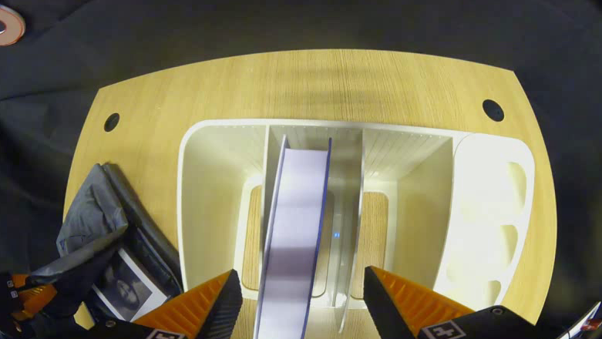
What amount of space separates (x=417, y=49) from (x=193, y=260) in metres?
0.535

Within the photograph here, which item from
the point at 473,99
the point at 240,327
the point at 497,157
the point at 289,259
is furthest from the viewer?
the point at 473,99

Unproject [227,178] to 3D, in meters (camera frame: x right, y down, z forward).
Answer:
(-0.098, 0.013, 0.320)

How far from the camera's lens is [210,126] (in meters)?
0.214

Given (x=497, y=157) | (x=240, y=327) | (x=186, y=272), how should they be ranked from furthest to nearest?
(x=240, y=327), (x=186, y=272), (x=497, y=157)

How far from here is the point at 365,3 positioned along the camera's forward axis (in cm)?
26.8

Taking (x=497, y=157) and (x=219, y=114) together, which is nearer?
(x=497, y=157)

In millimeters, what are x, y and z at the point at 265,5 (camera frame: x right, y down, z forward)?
(-49, -275, 286)

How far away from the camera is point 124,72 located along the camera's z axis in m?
0.453

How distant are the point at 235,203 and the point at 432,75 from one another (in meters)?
0.447

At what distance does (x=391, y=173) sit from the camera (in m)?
0.307

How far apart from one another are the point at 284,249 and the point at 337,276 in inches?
9.31

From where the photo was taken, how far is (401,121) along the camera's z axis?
38.2 cm

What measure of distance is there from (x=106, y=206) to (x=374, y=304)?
47.1 cm

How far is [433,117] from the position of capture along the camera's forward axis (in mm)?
377

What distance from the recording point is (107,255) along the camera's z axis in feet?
1.028

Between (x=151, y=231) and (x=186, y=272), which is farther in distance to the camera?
(x=151, y=231)

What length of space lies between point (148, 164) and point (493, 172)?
1.779 feet

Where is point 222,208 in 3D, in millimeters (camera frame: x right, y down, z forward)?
(-104, 58, 311)

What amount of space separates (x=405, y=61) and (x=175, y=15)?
1.408ft

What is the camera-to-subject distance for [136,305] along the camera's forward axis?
0.306m

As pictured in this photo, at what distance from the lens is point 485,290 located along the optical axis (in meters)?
0.162

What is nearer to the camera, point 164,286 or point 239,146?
point 239,146
